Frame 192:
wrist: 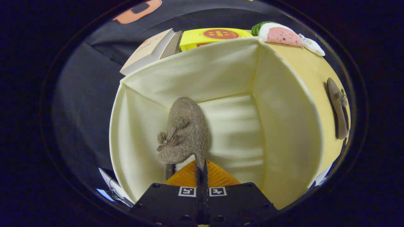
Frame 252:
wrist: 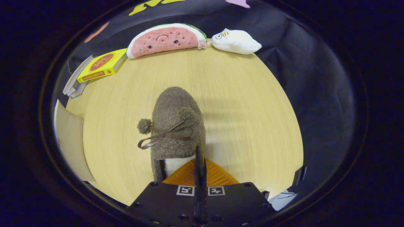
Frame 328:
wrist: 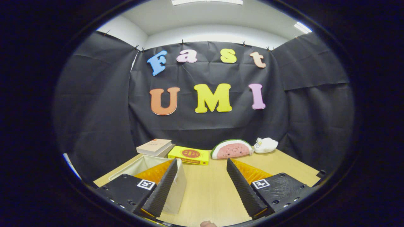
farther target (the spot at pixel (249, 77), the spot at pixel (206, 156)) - the spot at pixel (249, 77)
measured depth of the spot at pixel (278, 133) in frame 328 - 93.0 cm
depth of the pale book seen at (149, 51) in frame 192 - 19.8 cm
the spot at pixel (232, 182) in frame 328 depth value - 35.5 cm
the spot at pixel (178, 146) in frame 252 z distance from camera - 10.5 cm
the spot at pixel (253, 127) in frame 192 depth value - 17.7 cm
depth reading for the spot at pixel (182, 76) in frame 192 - 12.0 cm
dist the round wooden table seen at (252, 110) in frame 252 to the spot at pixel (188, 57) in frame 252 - 28.1 cm
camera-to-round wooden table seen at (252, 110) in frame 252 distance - 22.6 cm
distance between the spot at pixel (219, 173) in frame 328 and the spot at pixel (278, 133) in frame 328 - 90.9 cm
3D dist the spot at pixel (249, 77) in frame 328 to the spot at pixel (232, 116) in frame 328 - 54.3 cm
